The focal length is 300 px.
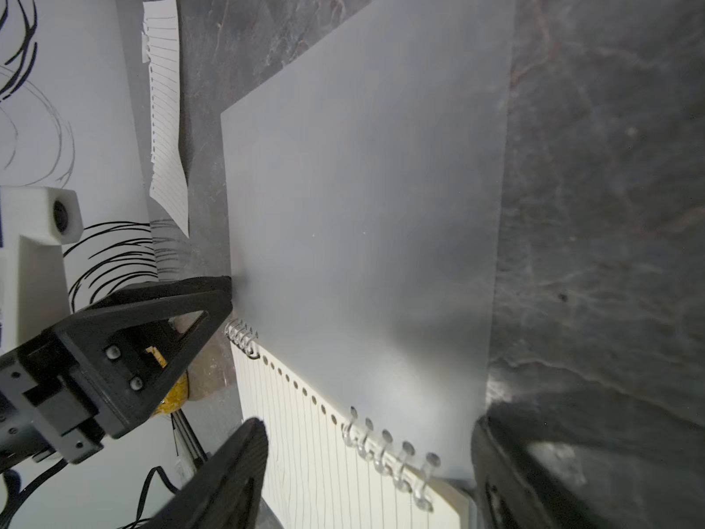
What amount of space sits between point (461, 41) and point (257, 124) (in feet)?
0.44

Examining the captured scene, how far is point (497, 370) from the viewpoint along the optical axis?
87mm

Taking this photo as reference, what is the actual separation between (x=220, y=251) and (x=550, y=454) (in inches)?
10.29

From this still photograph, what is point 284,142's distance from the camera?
0.16 meters

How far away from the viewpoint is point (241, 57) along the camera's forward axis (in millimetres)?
186

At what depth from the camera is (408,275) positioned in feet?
0.35

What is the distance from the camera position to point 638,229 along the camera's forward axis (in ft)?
0.19

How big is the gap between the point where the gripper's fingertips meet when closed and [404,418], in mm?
29

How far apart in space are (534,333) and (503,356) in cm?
1.2

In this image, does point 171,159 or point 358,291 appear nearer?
point 358,291

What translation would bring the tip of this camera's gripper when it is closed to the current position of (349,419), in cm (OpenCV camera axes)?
(-0.8, 2.1, 5.3)

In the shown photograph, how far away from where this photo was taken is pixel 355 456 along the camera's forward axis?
14.6cm

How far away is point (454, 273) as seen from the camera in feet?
0.31

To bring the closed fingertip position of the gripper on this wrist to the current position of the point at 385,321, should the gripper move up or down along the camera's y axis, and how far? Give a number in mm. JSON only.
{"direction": "up", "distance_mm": 29}

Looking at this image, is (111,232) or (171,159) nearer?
(171,159)

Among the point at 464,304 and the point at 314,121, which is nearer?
the point at 464,304

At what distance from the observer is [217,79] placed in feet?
0.72

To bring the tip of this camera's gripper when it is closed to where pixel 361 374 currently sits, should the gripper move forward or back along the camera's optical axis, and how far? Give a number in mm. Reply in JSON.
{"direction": "forward", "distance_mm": 41}

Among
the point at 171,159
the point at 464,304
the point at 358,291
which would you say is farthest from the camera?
the point at 171,159

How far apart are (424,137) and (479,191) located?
0.083 ft

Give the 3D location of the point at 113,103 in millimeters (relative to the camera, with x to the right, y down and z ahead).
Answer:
(-418, -265, 546)

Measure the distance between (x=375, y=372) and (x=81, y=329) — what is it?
155mm

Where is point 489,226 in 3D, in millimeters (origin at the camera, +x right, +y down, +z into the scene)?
(40, -10, 83)

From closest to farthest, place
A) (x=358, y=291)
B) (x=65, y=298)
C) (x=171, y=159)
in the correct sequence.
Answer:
1. (x=358, y=291)
2. (x=65, y=298)
3. (x=171, y=159)

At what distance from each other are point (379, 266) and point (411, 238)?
0.78 inches

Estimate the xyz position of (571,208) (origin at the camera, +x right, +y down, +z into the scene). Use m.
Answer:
(0.052, -0.012, 0.067)

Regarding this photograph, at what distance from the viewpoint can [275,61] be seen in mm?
158
